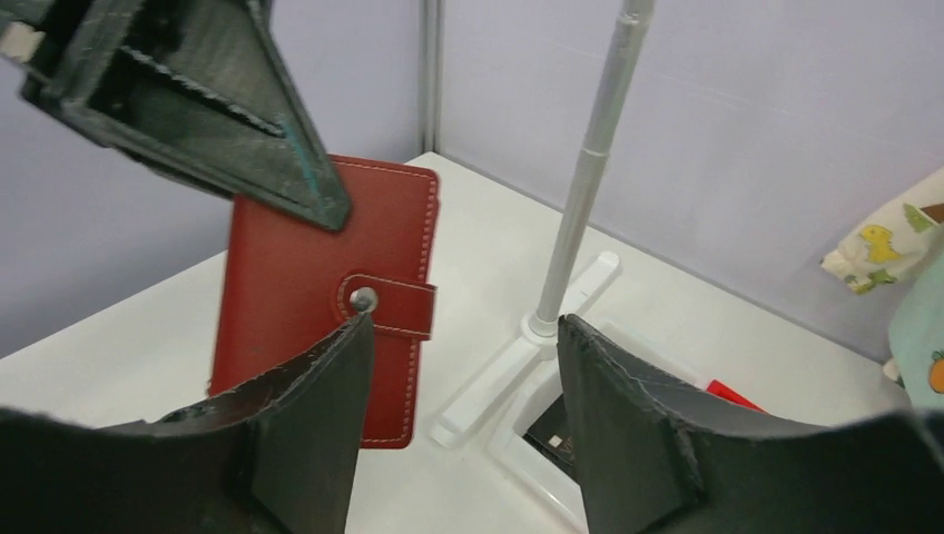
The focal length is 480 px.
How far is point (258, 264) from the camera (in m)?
0.167
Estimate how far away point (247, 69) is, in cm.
15.7
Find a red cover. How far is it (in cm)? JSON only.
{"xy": [300, 266], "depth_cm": 16.9}
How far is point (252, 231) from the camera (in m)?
0.167
